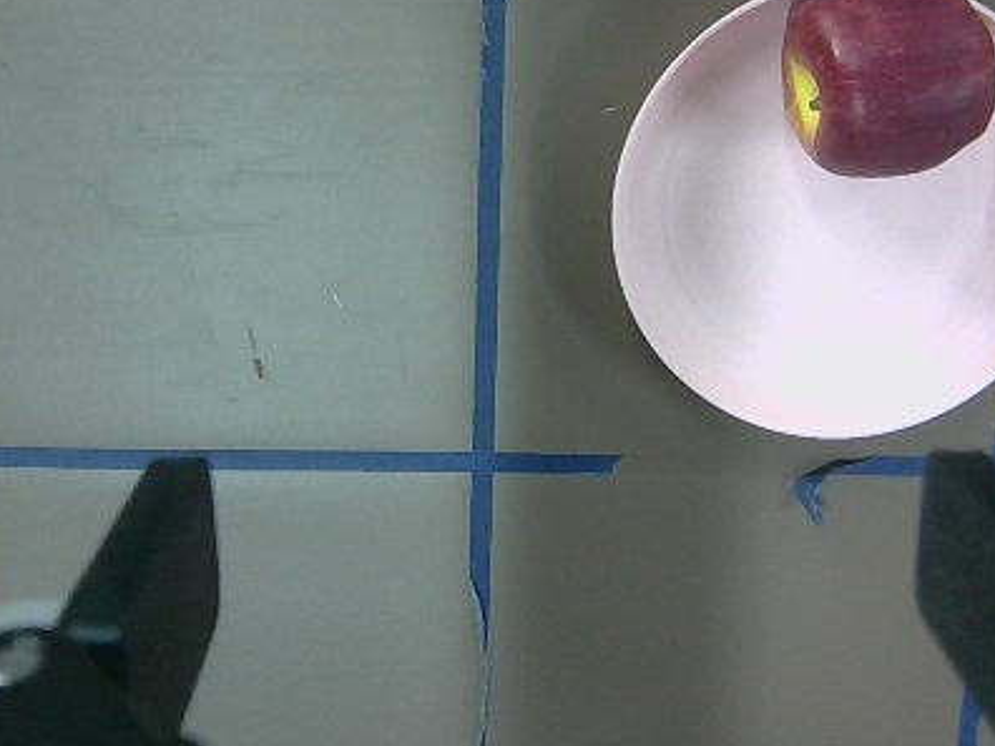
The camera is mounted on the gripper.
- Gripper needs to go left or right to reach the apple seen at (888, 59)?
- right
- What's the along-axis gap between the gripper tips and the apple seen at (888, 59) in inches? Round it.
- roughly 11 in
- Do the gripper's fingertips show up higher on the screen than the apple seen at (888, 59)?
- no
